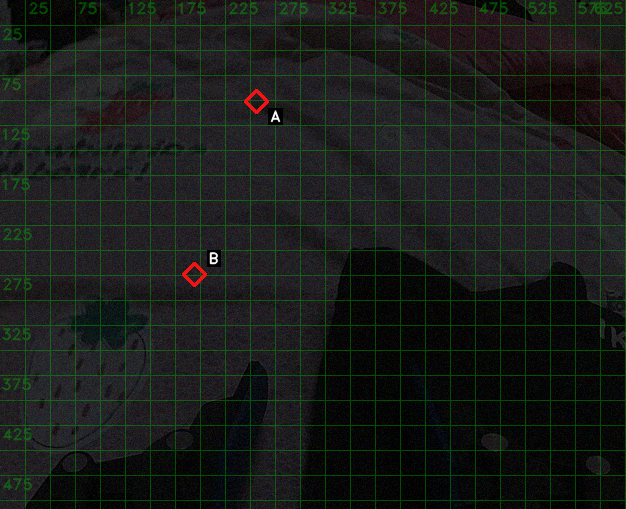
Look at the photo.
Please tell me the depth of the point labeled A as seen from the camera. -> 0.304 m
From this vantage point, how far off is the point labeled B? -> 0.169 m
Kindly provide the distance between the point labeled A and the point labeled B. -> 0.199 m
